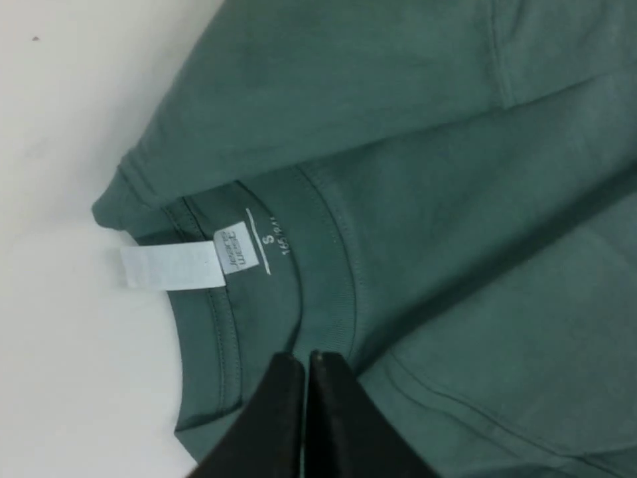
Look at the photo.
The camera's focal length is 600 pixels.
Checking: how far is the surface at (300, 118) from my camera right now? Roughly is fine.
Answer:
22 cm
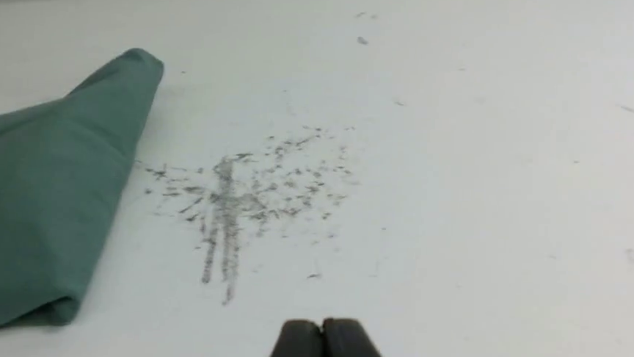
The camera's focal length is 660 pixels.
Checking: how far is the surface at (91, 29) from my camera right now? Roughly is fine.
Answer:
74 cm
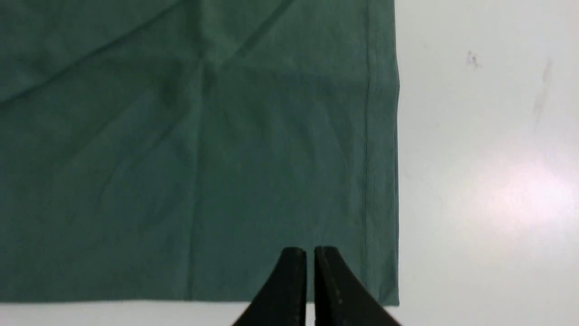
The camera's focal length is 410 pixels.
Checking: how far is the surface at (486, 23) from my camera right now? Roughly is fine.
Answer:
35 cm
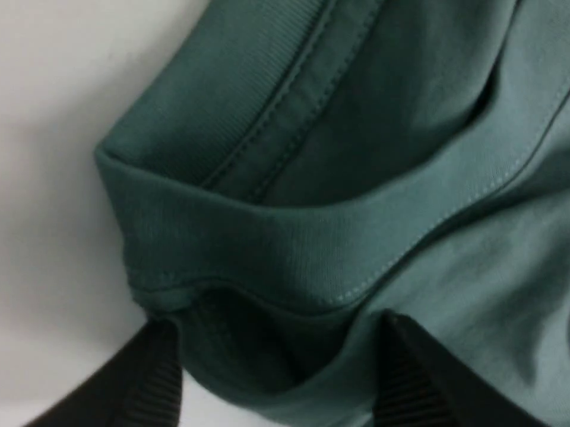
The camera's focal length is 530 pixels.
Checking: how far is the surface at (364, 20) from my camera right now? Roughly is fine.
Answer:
10 cm
